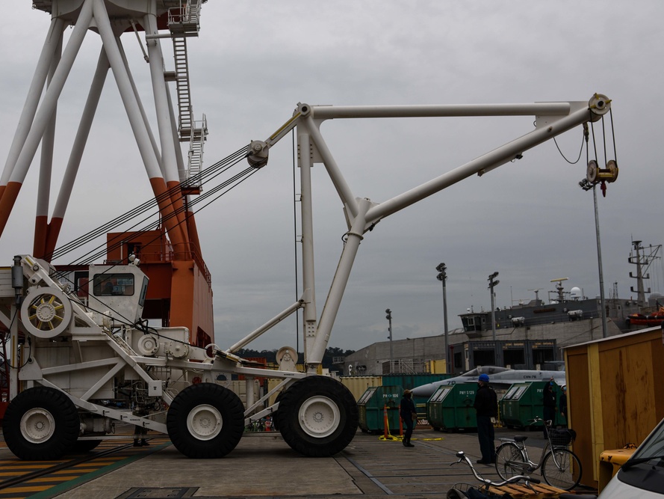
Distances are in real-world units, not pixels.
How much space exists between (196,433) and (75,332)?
12.6 feet

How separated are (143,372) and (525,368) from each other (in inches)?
2048

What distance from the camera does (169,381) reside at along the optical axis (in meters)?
19.3

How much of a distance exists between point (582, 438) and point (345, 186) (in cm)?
994

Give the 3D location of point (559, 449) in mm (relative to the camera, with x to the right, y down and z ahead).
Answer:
(3752, 3296, 12580)

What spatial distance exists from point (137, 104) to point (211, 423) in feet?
62.1

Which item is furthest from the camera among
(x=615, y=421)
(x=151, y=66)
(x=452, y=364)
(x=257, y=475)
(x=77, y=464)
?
(x=452, y=364)

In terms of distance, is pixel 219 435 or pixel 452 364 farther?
pixel 452 364

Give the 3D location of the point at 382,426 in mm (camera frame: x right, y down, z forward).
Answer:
(1814, 6292, 27208)

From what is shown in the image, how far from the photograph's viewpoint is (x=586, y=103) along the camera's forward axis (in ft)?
67.2

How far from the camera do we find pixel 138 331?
19.3m

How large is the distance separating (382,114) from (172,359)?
8.48 m

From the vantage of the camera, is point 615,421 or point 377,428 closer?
point 615,421

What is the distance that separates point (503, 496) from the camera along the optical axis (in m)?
8.32

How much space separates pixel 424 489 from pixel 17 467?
9.33 meters

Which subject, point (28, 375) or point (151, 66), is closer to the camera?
point (28, 375)

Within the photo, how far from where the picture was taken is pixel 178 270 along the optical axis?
29.1 meters

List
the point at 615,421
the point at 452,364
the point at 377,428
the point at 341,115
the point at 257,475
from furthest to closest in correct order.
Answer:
1. the point at 452,364
2. the point at 377,428
3. the point at 341,115
4. the point at 257,475
5. the point at 615,421

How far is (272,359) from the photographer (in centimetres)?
7660

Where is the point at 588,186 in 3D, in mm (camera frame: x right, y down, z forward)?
(15161, -3712, 45036)

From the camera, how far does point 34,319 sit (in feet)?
59.4

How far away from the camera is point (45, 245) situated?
3442 cm

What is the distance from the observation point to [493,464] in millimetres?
15372
